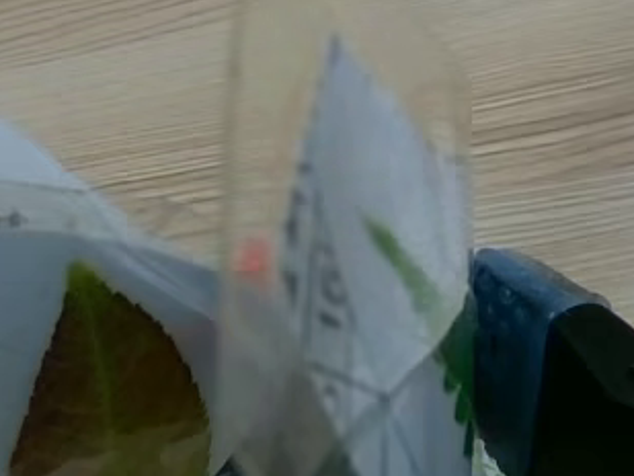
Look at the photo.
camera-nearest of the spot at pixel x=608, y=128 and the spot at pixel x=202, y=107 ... the spot at pixel x=608, y=128
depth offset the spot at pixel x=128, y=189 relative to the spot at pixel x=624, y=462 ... 7.8 in
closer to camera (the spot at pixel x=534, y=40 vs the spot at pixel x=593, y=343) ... the spot at pixel x=593, y=343
